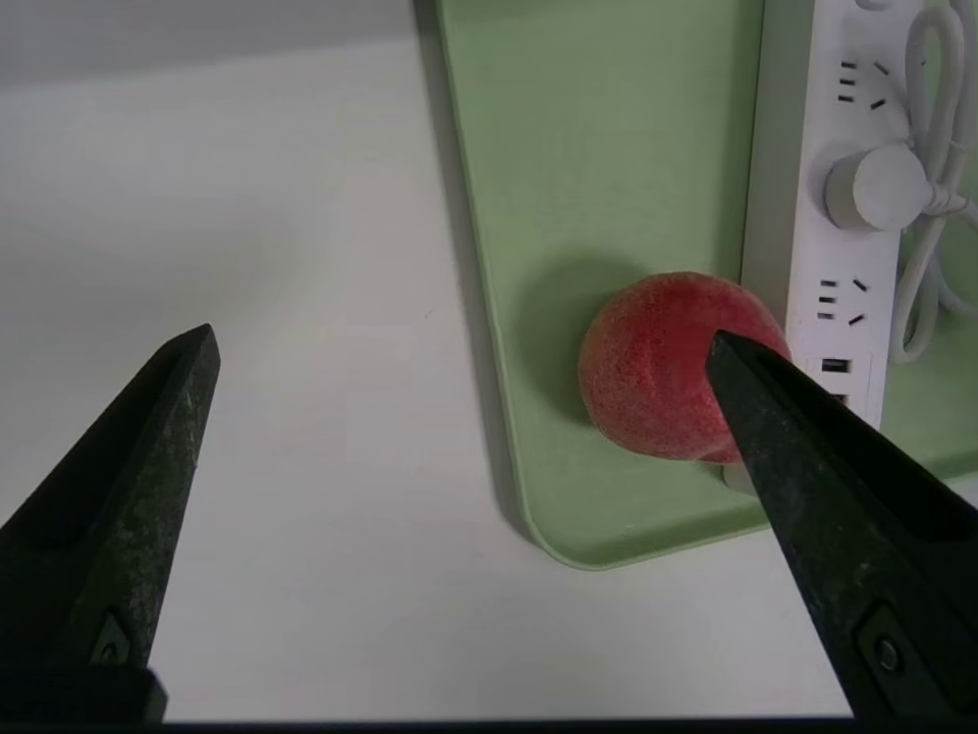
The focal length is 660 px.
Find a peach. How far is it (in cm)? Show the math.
Location: (656, 368)
Edge pixels: (659, 458), (703, 274)
Span in pixels = √((703 - 659)² + (458 - 274)²) = 189 px
True span ≈ 6.5 cm
Distance from the camera = focal length · true span / span in pixels = 660 · 6.5 / 189 = 22.7 cm
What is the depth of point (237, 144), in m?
0.249
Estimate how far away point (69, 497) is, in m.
0.081
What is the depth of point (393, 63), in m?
0.256
